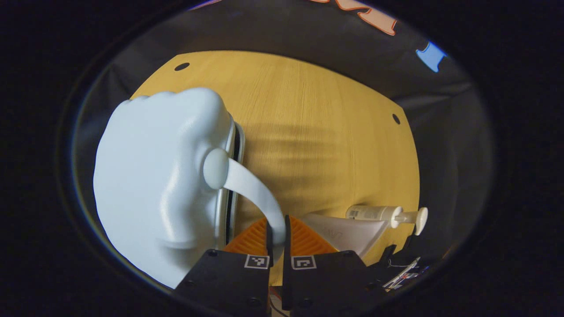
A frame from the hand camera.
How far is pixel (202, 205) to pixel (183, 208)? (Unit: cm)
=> About 1.7 cm
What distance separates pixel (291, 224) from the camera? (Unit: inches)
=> About 4.5 in
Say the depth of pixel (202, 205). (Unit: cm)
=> About 8.7 cm
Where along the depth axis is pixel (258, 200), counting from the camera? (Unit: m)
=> About 0.101 m
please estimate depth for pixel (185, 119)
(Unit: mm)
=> About 71 mm
